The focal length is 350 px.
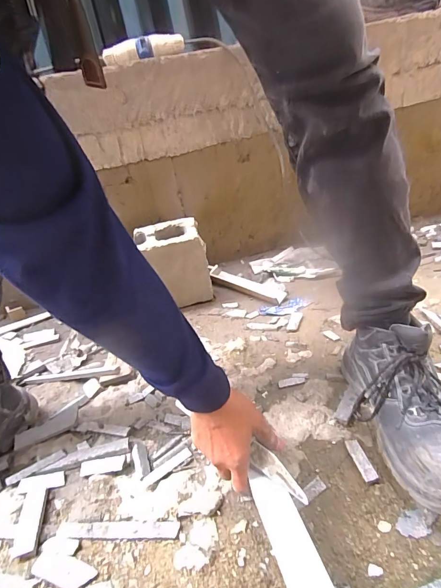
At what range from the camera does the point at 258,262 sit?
43.10 inches

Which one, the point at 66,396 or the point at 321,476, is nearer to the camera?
the point at 321,476

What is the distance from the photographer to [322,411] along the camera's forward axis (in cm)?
53.2

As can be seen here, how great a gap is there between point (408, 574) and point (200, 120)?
1.014 metres

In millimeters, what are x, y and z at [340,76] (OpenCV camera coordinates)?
(107, -191, 327)

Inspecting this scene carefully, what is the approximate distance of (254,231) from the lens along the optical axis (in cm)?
113.6

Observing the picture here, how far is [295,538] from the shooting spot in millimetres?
338

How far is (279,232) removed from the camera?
1151 millimetres

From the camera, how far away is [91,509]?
44.8 centimetres

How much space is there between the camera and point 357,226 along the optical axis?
0.404 m

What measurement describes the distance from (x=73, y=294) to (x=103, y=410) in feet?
1.372

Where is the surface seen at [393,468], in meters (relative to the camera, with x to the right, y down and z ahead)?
(0.216, 0.219, 0.418)

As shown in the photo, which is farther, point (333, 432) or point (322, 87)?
point (333, 432)

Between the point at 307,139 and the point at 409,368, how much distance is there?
0.306 m

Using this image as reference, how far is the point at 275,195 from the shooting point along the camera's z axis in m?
1.083

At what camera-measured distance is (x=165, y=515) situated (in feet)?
1.391

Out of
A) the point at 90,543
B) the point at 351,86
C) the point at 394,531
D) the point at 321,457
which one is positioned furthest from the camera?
the point at 321,457

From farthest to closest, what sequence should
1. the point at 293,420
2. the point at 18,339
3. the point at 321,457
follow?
the point at 18,339, the point at 293,420, the point at 321,457

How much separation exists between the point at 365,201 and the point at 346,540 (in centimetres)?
38.2

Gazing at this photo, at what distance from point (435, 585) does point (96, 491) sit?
0.406m

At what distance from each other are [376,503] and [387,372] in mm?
162

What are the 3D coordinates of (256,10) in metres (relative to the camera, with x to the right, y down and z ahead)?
(0.033, -0.249, 0.335)

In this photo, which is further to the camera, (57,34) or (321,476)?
(321,476)
